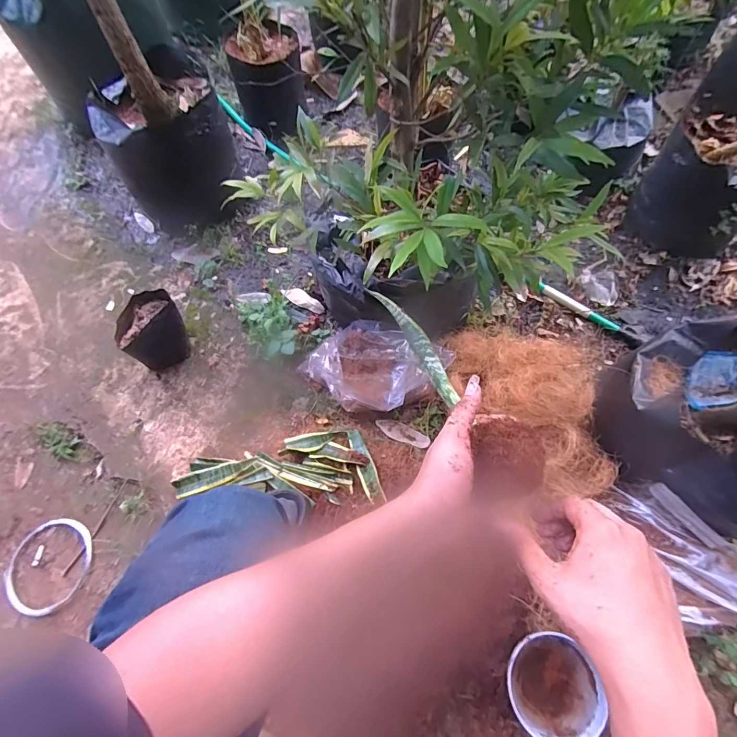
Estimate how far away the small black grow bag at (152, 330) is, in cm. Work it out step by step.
Edges: (159, 288), (159, 372)
Real size ≈ 19.6 cm
Apparent size = 372 − 288 = 84 px
Focal length ≈ 400 px
Depth = focal length × real size ÷ apparent size = 400 × 19.6 ÷ 84 = 93.3 cm
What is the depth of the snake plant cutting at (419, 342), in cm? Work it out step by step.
Edges: (377, 292), (455, 406)
Real size ≈ 14.1 cm
Apparent size = √((455 − 377)² + (406 − 292)²) = 138 px
Depth = focal length × real size ÷ apparent size = 400 × 14.1 ÷ 138 = 40.9 cm
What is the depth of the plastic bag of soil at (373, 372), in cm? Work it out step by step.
Edges: (313, 380), (398, 330)
Real size ≈ 21.5 cm
Apparent size = √((398 − 313)² + (380 − 330)²) = 99 px
Depth = focal length × real size ÷ apparent size = 400 × 21.5 ÷ 99 = 86.9 cm
